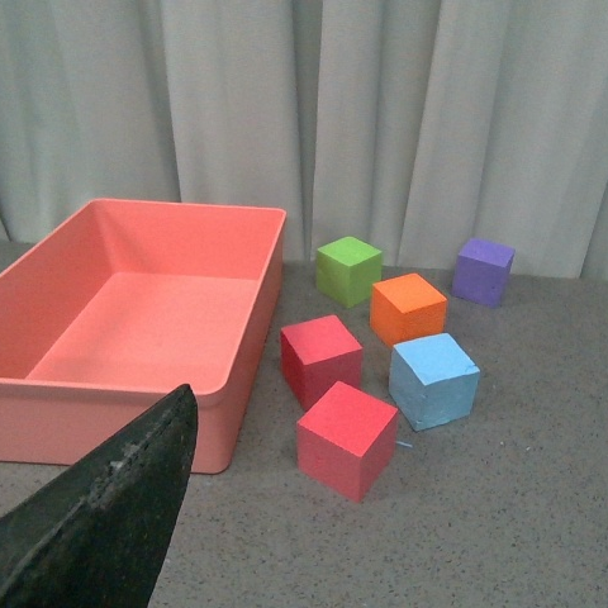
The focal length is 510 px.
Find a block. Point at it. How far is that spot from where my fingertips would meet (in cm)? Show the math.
Where the fingertips would meet: pixel (409, 403), depth ≈ 10.2 cm
Block: pixel (346, 433), depth ≈ 38.5 cm
Forward = object depth − fingertip depth = 38.5 − 10.2 = 28.3 cm
Right of the fingertips ≈ -1.9 cm
Down from the fingertips ≈ 7.5 cm
Straight-line distance = √(forward² + right² + down²) = √(28.3² + (-1.9)² + 7.5²) = 29.3 cm
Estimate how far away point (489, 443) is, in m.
0.462
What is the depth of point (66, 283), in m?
0.562
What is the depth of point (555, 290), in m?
0.703
